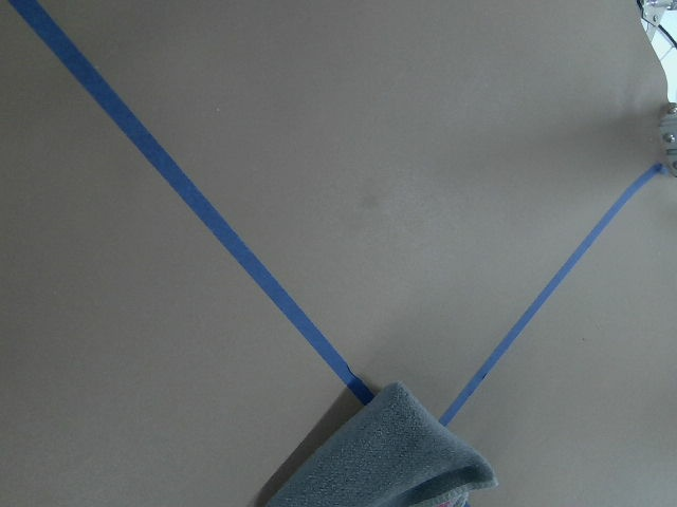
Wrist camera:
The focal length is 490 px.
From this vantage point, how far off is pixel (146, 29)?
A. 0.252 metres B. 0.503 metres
A
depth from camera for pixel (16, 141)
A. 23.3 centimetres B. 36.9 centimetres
A
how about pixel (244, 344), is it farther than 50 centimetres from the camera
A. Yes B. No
B
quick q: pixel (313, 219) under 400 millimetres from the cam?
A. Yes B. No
A
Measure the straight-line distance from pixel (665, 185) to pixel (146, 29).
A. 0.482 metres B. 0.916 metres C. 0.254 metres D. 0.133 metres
A
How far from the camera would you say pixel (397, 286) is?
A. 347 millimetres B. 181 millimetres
A
